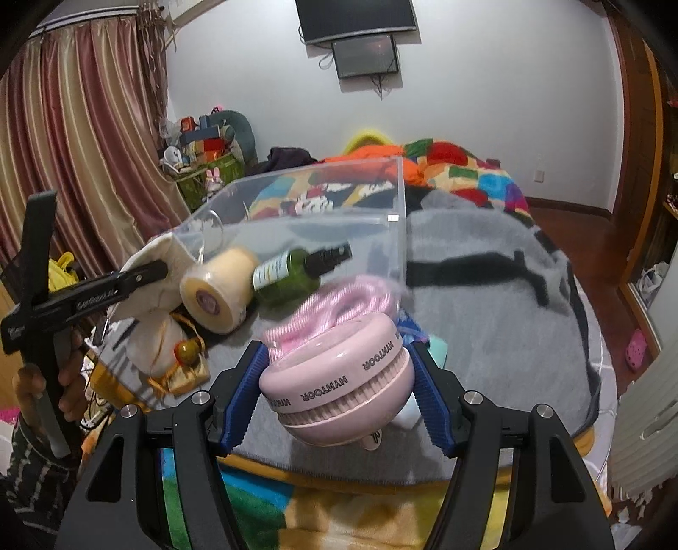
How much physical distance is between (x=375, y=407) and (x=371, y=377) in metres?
0.011

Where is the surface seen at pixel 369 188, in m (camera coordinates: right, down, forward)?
(0.048, -0.125, 0.338)

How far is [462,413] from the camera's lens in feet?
0.221

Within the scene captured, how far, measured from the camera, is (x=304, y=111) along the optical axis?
5.238ft

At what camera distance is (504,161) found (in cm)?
146.1

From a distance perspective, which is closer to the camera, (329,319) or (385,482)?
(385,482)

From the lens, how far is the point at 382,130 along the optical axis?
1585 mm

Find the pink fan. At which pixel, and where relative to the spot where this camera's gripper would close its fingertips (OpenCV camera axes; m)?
(339, 381), offset (0.001, -0.005, -0.052)

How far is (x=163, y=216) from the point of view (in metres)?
1.627

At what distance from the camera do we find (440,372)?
0.285 feet

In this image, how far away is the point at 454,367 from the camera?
0.559ft

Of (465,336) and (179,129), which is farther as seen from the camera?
(179,129)

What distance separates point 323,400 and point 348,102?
190.2 cm

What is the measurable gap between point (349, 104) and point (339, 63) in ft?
1.062

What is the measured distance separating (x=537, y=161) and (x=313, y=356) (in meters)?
2.175

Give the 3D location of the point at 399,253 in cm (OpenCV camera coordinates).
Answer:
(5.5, -2.3, 21.5)

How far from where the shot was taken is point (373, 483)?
0.119 m

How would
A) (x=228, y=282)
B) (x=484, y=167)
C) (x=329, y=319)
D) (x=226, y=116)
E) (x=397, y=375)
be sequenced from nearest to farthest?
1. (x=397, y=375)
2. (x=329, y=319)
3. (x=228, y=282)
4. (x=484, y=167)
5. (x=226, y=116)
